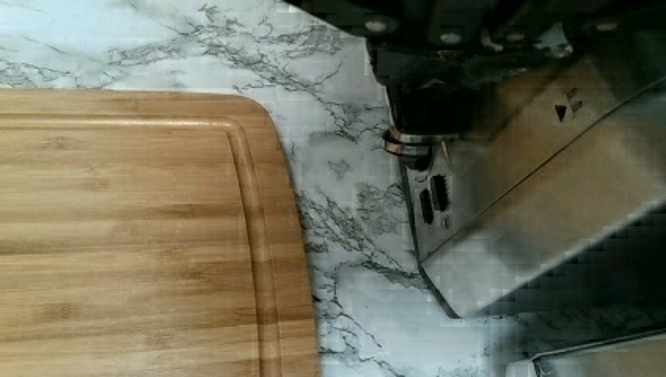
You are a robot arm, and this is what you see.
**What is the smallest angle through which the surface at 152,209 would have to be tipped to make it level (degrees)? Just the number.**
1

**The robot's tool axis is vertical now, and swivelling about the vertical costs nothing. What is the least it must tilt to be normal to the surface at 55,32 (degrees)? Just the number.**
0

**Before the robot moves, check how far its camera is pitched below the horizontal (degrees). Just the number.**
63

